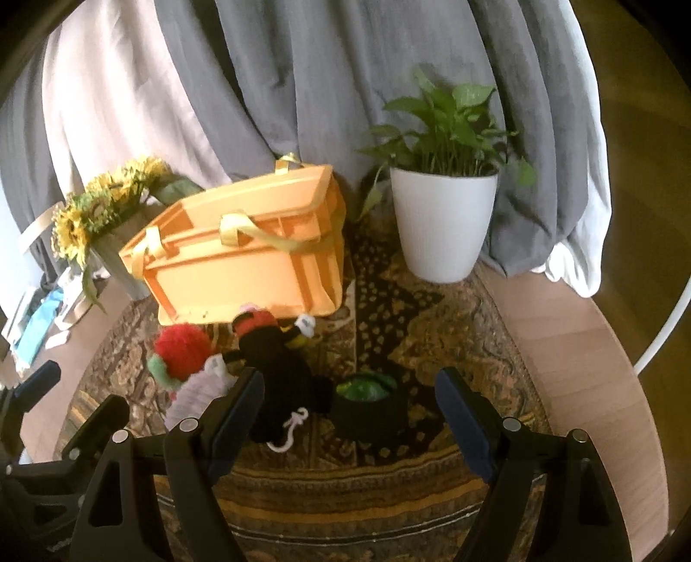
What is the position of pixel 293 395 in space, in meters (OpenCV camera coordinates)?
(-0.049, 0.086, 0.219)

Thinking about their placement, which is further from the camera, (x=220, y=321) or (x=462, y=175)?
(x=220, y=321)

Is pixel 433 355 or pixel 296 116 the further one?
pixel 296 116

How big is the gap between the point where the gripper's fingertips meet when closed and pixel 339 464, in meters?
0.122

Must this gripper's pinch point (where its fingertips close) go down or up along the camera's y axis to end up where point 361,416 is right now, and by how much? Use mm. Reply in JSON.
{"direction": "down", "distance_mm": 49}

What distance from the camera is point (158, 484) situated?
0.166m

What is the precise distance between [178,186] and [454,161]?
47.1 cm

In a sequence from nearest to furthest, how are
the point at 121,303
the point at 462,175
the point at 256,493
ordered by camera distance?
the point at 256,493 < the point at 462,175 < the point at 121,303

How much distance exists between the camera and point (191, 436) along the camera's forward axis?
61 mm

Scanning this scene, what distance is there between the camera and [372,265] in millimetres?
399

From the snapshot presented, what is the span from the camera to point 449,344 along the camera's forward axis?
27.4 centimetres

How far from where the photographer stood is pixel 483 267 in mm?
367

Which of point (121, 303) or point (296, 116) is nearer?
point (296, 116)

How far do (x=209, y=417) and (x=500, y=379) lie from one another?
25.8cm

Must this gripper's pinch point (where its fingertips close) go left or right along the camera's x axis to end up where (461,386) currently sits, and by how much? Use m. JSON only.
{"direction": "right", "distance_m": 0.041}

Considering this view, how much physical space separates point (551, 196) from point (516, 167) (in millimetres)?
65

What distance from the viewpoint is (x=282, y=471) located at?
19.0cm

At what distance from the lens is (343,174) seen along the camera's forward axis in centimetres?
40.1

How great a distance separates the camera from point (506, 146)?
0.275 meters

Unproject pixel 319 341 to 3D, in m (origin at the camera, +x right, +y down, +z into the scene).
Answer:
(-0.035, 0.051, 0.301)

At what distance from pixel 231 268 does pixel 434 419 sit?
26.6 centimetres

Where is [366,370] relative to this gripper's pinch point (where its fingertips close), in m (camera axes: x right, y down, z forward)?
(0.016, 0.038, 0.136)

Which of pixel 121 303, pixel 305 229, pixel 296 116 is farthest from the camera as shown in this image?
pixel 121 303

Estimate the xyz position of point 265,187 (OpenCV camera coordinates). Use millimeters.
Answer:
(-132, -172, 381)

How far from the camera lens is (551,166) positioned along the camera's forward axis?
221mm

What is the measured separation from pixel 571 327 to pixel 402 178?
0.960 feet

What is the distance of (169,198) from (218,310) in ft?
0.832
